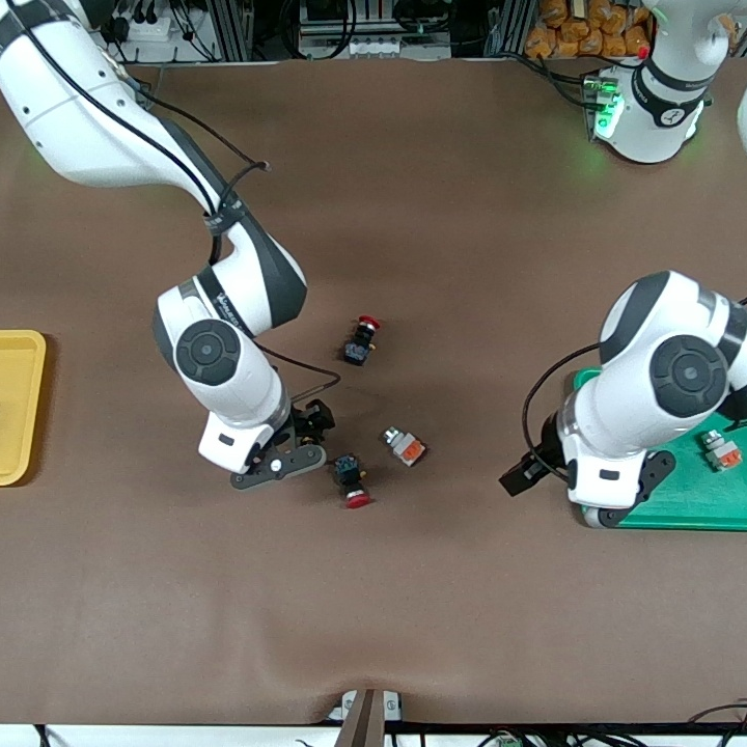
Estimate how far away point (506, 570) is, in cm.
101.4
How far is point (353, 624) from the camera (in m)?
0.994
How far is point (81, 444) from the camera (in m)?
1.098
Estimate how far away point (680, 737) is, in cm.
95.3
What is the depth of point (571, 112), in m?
1.312
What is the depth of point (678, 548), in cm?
102.0
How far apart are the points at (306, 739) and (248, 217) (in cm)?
71.7
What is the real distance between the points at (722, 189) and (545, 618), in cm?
84.0
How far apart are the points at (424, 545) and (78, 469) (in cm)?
56.2
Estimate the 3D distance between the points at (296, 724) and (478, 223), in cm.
86.6
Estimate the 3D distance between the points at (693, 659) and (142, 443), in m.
0.890
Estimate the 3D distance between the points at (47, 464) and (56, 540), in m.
0.125
